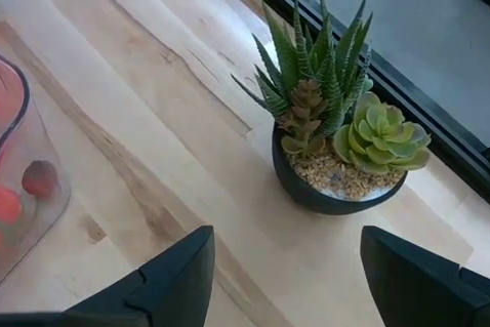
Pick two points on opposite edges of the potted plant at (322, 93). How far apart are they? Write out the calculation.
Physical size: about 12.4 cm
Edge pixels: (294, 33), (376, 204)
Apparent size = sqrt((376 - 294)^2 + (204 - 33)^2) = 190 px
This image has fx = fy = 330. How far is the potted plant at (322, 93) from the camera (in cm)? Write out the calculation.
Depth = focal length * physical size / apparent size = 330 * 12.4 / 190 = 21.5 cm
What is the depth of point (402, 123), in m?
0.23
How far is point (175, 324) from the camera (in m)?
0.07
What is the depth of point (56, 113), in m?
0.27
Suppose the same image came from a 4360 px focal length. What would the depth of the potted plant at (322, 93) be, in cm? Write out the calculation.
Depth = focal length * physical size / apparent size = 4360 * 12.4 / 190 = 284.5 cm
